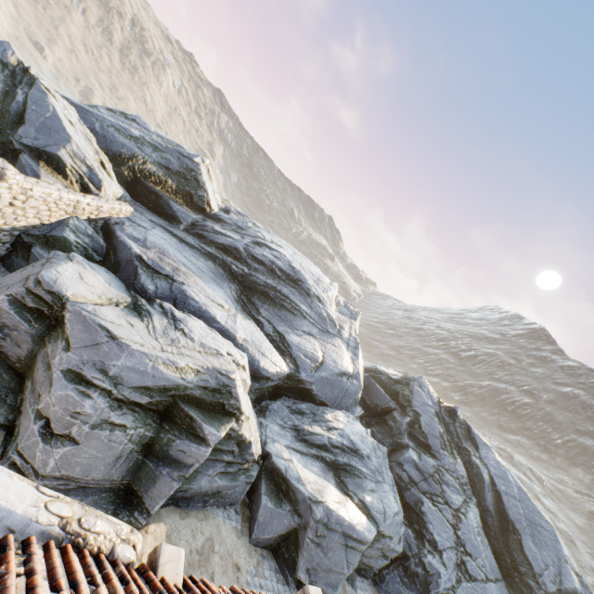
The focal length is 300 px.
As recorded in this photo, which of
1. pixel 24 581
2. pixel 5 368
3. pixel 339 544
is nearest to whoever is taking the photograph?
pixel 24 581

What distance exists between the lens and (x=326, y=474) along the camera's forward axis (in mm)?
11062

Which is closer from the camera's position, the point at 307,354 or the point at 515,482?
the point at 307,354

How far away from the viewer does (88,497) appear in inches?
245

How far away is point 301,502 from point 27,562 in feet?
27.1

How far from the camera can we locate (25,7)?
67750mm

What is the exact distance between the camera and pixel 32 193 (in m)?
8.42

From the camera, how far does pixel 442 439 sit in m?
17.1

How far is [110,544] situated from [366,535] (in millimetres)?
8894

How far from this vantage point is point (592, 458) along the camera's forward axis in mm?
61594

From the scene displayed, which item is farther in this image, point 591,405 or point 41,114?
point 591,405

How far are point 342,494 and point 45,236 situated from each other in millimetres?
13564

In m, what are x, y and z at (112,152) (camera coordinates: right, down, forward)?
(-8.88, -6.96, 14.32)

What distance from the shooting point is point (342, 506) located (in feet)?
33.1

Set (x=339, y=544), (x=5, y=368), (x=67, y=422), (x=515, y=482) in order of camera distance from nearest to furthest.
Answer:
1. (x=67, y=422)
2. (x=5, y=368)
3. (x=339, y=544)
4. (x=515, y=482)

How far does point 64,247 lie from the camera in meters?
10.4

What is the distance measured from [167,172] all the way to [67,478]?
1534 centimetres

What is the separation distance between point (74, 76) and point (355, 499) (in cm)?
10070

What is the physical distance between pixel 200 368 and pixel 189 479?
3.06 metres

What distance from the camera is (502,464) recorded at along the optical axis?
17.6 metres

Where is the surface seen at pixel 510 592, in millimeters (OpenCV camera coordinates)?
(9550, 13196, 13258)

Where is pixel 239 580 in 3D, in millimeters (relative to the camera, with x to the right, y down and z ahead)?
(-1496, 7432, 7785)

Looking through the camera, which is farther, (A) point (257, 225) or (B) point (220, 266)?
(A) point (257, 225)
